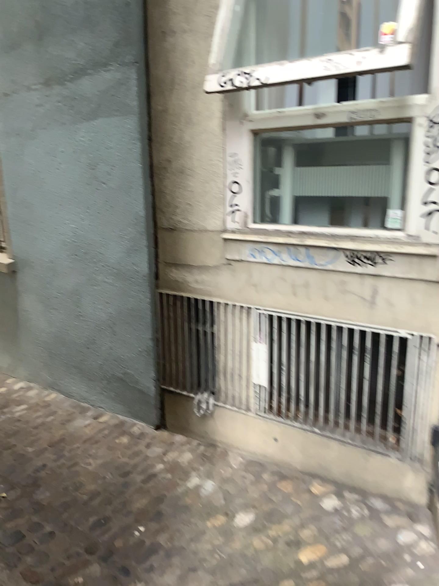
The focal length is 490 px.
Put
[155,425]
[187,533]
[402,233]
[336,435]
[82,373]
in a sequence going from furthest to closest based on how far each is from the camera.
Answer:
1. [82,373]
2. [155,425]
3. [336,435]
4. [187,533]
5. [402,233]

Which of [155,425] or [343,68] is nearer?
[343,68]

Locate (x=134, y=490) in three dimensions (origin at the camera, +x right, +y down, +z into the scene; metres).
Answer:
(-0.43, 1.05, 2.51)

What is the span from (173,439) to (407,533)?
140 centimetres

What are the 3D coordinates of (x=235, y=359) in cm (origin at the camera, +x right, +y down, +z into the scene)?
(9, 39, 264)

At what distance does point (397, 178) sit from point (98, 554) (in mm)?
2072

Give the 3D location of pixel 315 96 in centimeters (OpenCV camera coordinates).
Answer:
(47, -93, 238)

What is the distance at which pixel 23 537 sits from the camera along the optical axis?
222cm

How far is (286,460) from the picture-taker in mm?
2527

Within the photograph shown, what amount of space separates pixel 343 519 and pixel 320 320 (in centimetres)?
89

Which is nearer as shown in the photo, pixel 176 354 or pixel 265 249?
pixel 265 249

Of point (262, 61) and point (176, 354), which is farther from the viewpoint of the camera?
point (176, 354)

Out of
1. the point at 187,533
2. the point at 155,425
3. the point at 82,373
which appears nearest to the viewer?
the point at 187,533

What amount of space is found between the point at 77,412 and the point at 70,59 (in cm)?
232

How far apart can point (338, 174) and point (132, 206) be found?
3.80 ft

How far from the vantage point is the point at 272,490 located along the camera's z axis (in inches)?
94.5

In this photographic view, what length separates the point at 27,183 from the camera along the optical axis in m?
3.56

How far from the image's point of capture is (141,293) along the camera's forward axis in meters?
2.91

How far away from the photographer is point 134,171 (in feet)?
8.90

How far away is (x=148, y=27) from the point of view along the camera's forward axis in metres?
2.54

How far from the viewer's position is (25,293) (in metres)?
3.93

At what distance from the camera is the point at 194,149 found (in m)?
2.53

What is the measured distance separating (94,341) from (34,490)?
3.45 ft
